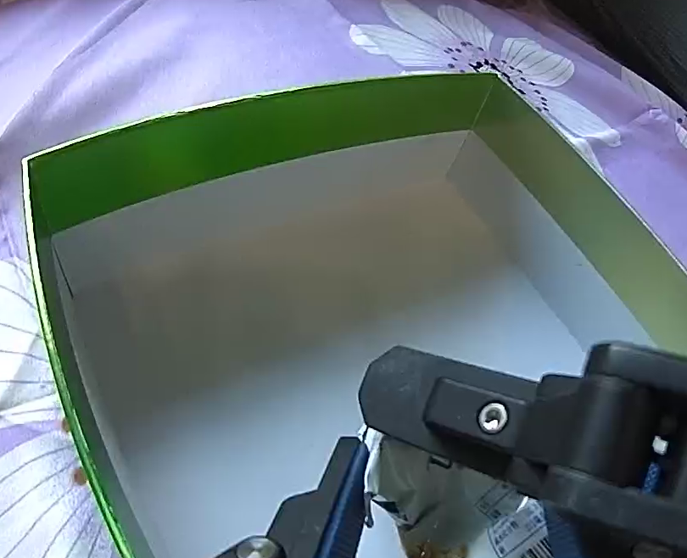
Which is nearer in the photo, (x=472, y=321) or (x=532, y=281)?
(x=472, y=321)

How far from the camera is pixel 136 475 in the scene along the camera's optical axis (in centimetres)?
15.8

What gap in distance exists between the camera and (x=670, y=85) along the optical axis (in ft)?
1.718

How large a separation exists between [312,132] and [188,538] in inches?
6.24

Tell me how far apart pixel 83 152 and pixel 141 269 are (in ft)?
0.208

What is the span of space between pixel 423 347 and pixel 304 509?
0.129 meters

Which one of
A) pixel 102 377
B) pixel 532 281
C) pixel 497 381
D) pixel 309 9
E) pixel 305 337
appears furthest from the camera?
pixel 309 9

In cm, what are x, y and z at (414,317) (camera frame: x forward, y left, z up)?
(21.9, -3.0, -1.6)

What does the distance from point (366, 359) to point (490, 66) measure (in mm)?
312

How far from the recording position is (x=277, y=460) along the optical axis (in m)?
0.172

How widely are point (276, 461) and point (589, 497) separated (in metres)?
0.139

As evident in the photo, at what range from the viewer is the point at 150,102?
0.267 m

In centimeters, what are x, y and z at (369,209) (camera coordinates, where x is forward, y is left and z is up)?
(25.1, -1.2, 3.3)

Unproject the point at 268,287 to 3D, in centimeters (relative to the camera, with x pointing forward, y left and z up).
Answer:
(21.3, 3.1, -0.3)

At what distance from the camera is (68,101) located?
247mm

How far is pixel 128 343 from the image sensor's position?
0.187 metres

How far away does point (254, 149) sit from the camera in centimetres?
20.2

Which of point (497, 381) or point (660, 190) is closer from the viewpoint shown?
point (497, 381)

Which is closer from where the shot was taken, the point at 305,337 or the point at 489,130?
the point at 305,337

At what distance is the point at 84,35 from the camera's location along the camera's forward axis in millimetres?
285

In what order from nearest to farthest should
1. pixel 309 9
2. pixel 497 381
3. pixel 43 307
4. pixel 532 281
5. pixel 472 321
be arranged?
pixel 497 381 → pixel 43 307 → pixel 472 321 → pixel 532 281 → pixel 309 9

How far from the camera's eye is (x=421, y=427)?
3.69 inches

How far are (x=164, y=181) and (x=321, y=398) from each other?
0.101 m
